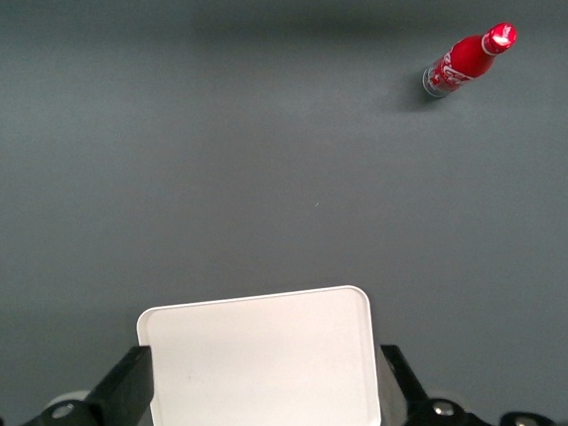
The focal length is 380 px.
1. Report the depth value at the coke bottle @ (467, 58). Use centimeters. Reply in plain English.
In camera coordinates, the coke bottle @ (467, 58) has a depth of 46.7 centimeters.
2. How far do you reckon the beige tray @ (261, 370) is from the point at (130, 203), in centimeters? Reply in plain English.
The segment joining the beige tray @ (261, 370) and the point at (130, 203) has a length of 34.1 centimeters.
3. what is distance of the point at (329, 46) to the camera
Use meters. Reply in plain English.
The camera is separated from the point at (329, 46) by 0.577 meters.
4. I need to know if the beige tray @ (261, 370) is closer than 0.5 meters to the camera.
no
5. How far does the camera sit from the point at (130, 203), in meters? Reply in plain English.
The point at (130, 203) appears at a camera distance of 0.599 meters.
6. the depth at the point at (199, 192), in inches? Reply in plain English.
Relative to the camera, the point at (199, 192) sits at a depth of 23.5 inches.
